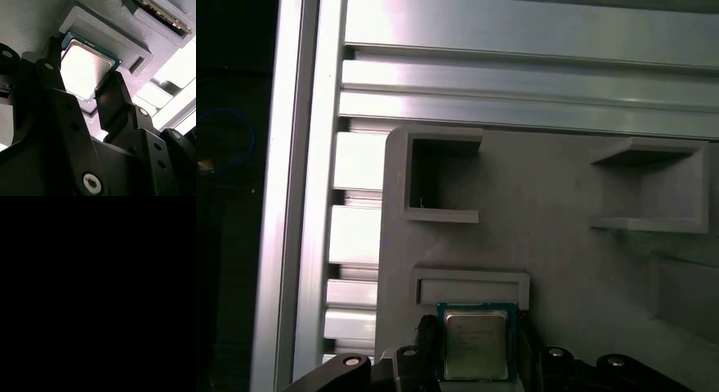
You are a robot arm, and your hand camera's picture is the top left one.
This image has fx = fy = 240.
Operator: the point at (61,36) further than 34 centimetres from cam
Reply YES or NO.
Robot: NO
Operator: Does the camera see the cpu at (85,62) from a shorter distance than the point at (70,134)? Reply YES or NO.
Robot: NO
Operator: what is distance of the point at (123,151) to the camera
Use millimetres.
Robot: Measured from the camera, the point at (123,151) is 93 millimetres away.
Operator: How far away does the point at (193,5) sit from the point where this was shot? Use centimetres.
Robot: The depth of the point at (193,5) is 14.7 centimetres.
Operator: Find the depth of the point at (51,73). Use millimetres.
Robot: Relative to the camera, the point at (51,73) sits at a depth of 110 millimetres.
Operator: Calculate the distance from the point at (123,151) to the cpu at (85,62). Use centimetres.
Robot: A straight line from the point at (123,151) to the cpu at (85,62) would be 7.0 centimetres long.
